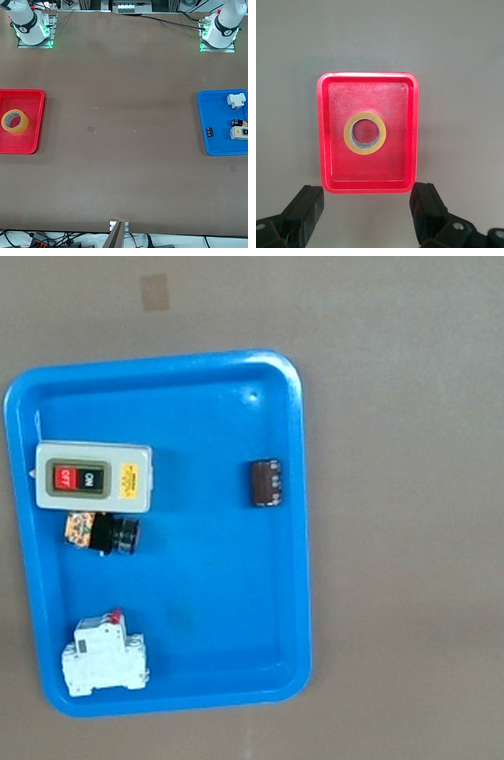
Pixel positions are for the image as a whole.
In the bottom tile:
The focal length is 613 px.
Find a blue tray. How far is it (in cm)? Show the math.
Position in the image: (202, 642)
Opposite edges: (149, 359), (178, 711)
Size in pixels = sqrt((178 - 149)**2 + (711 - 359)**2) = 353 px
True size ~ 33.0 cm
Distance = focal length * true size / size in pixels = 613 * 33.0 / 353 = 57.3 cm
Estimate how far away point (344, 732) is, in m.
0.644
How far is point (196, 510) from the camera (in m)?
0.585
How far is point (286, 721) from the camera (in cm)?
64.0
